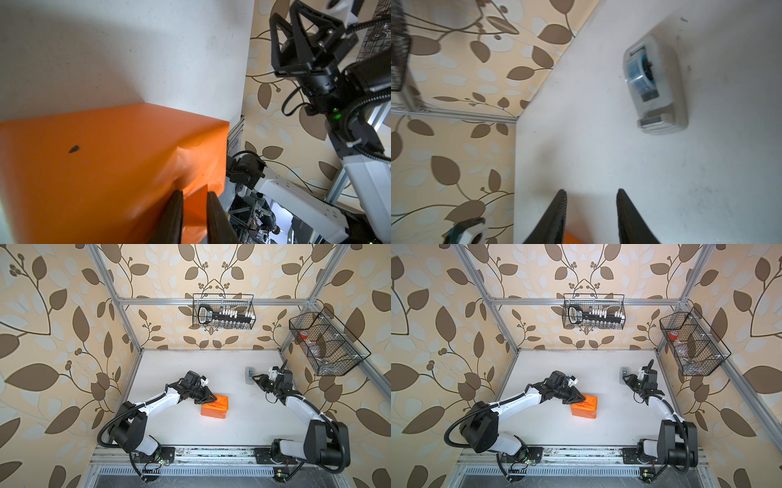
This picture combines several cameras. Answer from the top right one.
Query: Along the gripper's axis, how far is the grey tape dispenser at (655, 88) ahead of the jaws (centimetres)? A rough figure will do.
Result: 10
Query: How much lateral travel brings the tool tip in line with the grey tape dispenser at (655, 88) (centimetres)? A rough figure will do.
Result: right 8
